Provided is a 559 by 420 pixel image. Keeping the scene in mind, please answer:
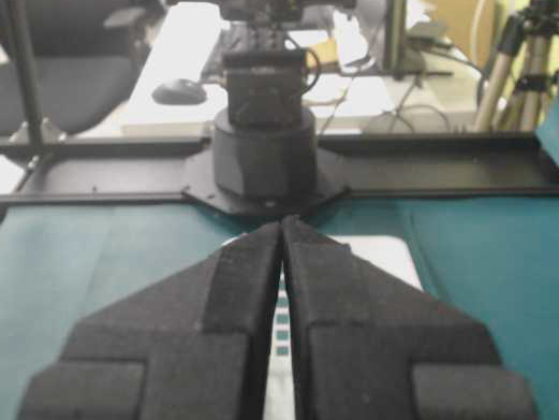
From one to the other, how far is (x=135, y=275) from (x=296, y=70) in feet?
0.839

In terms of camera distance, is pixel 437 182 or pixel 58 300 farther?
pixel 437 182

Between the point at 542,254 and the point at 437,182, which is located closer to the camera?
the point at 542,254

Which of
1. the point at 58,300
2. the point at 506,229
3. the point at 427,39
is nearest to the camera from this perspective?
the point at 58,300

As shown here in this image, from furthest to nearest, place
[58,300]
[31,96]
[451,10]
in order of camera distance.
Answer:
[451,10] → [31,96] → [58,300]

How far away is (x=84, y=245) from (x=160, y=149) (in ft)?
0.750

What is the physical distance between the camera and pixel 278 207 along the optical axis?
0.748m

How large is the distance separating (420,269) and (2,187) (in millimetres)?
504

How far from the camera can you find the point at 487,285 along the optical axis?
66.3 cm

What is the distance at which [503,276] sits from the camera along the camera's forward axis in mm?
676

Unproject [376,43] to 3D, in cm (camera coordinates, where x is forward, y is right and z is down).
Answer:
(139.6, 19.1, -33.0)

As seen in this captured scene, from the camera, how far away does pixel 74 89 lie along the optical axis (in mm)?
1933

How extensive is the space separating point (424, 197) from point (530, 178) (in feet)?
0.488

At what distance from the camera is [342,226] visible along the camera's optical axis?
2.472ft

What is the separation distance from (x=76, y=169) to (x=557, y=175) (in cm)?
59.9

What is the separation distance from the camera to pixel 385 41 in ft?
4.455

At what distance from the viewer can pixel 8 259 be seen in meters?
0.699

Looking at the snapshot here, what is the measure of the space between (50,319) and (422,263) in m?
0.356

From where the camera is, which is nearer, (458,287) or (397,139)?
(458,287)

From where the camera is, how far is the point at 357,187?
832 millimetres

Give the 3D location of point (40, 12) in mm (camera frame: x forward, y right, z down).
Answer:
(2092, -719, -594)

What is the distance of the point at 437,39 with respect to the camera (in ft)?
4.821

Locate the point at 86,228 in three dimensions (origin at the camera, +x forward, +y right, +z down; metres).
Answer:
(0.752, -0.210, 0.020)
